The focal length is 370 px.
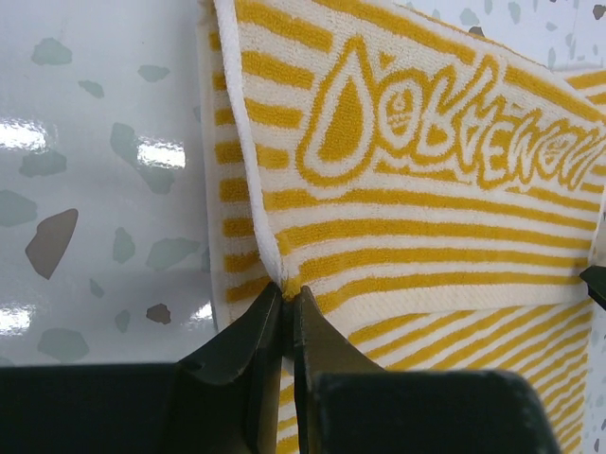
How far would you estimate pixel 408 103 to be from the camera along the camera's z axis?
0.185m

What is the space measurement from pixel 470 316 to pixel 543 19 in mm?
216

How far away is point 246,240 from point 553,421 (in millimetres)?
359

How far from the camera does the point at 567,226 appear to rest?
0.973 ft

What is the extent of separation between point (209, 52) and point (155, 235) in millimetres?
80

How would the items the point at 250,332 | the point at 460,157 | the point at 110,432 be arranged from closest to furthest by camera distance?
the point at 110,432, the point at 250,332, the point at 460,157

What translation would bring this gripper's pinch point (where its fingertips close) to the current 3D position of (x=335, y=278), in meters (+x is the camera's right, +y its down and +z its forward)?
(0.021, 0.000, 0.036)

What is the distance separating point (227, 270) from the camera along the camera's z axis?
16.7 cm

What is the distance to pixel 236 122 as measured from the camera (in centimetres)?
14.5

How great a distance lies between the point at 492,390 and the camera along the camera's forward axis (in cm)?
3.2

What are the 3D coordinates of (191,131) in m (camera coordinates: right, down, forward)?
(-0.050, -0.042, 0.155)

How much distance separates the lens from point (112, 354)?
0.502 feet

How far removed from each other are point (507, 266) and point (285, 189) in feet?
0.616

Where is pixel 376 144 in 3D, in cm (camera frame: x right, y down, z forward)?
(3.4, -4.3, 18.4)

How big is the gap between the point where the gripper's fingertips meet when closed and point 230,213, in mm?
44

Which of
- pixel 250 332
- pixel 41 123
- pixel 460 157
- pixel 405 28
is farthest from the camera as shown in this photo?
pixel 460 157

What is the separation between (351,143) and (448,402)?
15.5 centimetres

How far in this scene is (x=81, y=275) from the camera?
0.144m

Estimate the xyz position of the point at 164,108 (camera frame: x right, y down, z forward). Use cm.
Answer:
(-5.9, -4.9, 14.9)

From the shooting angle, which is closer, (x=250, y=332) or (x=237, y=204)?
(x=250, y=332)

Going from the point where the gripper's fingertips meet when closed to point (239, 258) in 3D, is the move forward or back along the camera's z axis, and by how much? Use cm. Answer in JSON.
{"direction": "forward", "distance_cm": 1.9}

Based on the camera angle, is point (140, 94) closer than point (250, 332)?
No

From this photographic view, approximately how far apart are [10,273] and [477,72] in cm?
22.6

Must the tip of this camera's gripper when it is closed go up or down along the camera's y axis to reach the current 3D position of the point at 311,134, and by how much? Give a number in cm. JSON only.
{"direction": "up", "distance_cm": 6.7}

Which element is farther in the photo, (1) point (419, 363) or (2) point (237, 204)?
(1) point (419, 363)

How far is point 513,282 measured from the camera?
0.268 meters

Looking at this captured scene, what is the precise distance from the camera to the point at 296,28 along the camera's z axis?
14.3 centimetres
